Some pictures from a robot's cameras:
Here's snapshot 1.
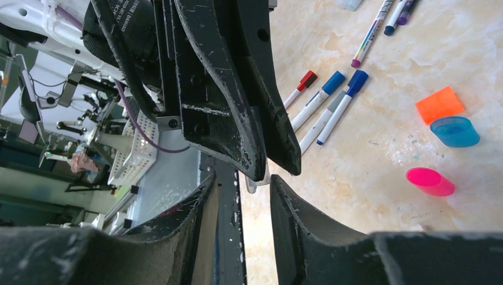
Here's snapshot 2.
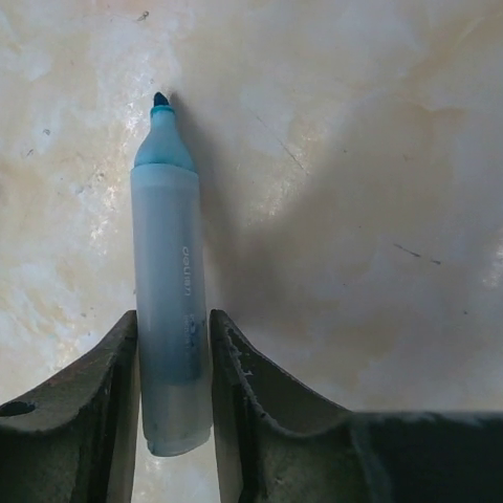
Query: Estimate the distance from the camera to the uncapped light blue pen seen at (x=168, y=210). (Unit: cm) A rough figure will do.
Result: about 12 centimetres
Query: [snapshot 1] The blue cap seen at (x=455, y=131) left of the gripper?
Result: no
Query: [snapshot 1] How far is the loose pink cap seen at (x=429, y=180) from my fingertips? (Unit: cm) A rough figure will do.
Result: about 15 centimetres
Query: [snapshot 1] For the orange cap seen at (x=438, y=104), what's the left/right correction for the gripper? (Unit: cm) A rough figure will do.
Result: right by 17 centimetres
